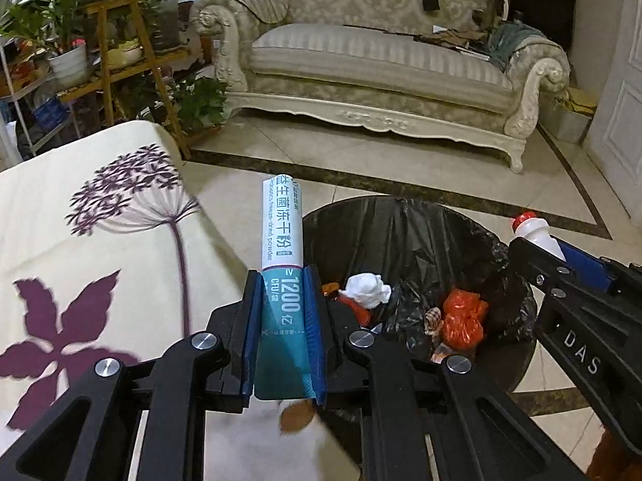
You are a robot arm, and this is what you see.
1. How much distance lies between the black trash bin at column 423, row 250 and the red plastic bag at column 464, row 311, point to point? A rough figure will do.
~9 cm
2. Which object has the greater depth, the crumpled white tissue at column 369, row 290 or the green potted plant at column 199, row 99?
The green potted plant is further.
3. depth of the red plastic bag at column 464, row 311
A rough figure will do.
It's about 27 cm away.
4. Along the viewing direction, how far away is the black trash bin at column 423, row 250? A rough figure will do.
I'd estimate 34 cm.
